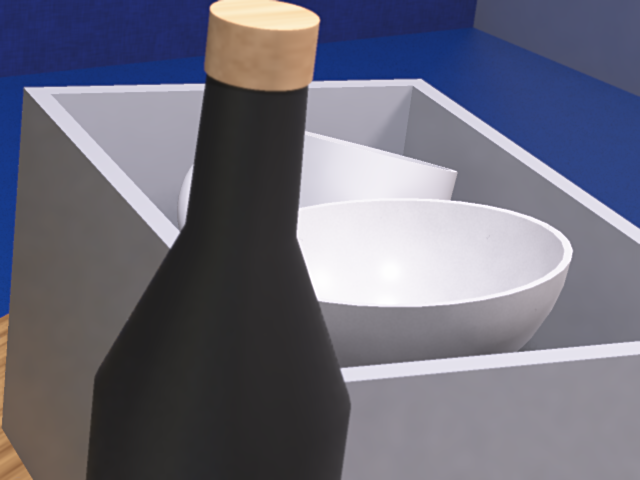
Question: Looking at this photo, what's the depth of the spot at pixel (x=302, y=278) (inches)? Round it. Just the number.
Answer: 22

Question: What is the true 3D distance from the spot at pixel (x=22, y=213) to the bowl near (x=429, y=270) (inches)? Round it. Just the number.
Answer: 8

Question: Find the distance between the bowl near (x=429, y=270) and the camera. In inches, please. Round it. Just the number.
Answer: 32

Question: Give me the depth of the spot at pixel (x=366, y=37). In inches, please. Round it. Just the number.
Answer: 162

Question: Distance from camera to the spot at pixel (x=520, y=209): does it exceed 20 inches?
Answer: Yep.

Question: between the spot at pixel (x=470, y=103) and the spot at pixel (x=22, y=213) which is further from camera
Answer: spot at pixel (x=470, y=103)

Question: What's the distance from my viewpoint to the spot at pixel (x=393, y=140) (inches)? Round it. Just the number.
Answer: 38

